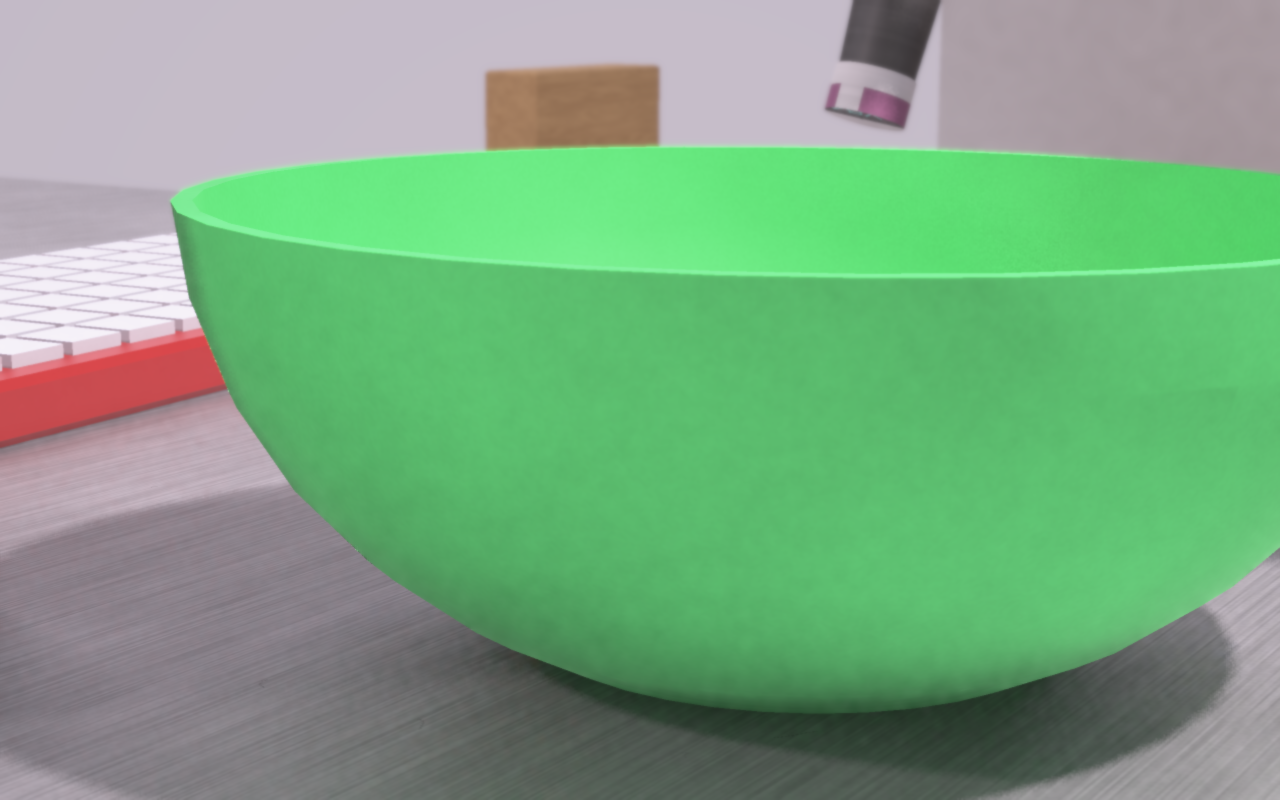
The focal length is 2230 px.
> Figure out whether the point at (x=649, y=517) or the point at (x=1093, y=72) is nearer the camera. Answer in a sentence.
Of the point at (x=1093, y=72) and the point at (x=649, y=517), the shallower in depth is the point at (x=649, y=517).
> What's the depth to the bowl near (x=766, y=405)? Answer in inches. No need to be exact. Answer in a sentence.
The distance from the camera to the bowl near (x=766, y=405) is 10 inches.
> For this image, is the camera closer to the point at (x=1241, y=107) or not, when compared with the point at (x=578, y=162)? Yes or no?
No
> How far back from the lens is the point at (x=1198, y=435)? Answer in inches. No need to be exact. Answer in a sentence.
From the lens, the point at (x=1198, y=435) is about 10 inches away.
